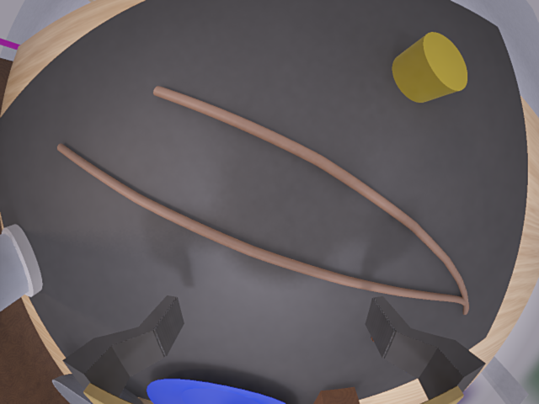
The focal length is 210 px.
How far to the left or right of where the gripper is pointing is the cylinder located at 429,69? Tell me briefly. Maybe 76 mm to the right.
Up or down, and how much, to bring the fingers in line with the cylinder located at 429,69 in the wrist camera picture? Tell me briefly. You need 129 mm up.
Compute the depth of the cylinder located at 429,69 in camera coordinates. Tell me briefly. Approximately 70 mm.
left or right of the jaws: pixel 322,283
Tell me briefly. Right, that's it.
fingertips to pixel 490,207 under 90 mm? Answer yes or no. no
